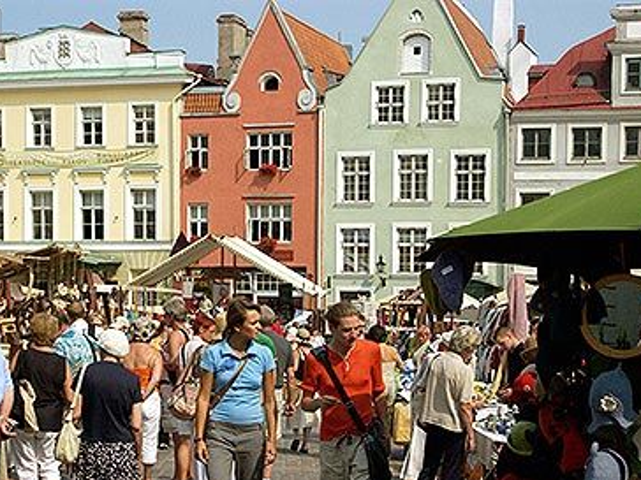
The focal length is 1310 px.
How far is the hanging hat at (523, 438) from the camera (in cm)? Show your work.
Endpoints: (521, 420), (521, 456)
Actual size ≈ 20.5 cm
Apparent size = 456 − 420 = 36 px
Distance = focal length × actual size ÷ apparent size = 1310 × 20.5 ÷ 36 = 746.0 cm
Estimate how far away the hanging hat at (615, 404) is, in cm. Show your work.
Endpoints: (617, 366), (617, 427)
Actual size ≈ 31.1 cm
Apparent size = 427 − 366 = 61 px
Distance = focal length × actual size ÷ apparent size = 1310 × 31.1 ÷ 61 = 667.9 cm
